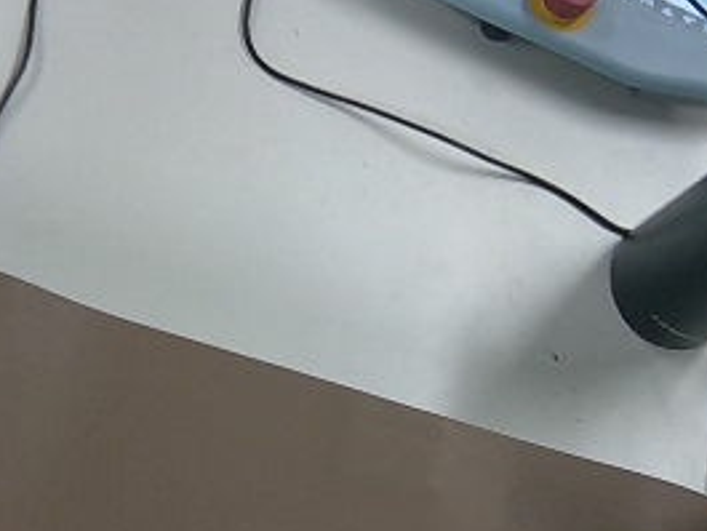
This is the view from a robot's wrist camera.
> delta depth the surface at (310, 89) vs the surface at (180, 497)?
202 mm
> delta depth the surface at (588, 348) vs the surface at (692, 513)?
141 mm
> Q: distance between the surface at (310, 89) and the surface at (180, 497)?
274 mm
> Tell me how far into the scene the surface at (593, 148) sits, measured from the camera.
692 mm
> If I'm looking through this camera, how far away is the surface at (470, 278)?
644 mm
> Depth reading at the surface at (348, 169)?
650 mm
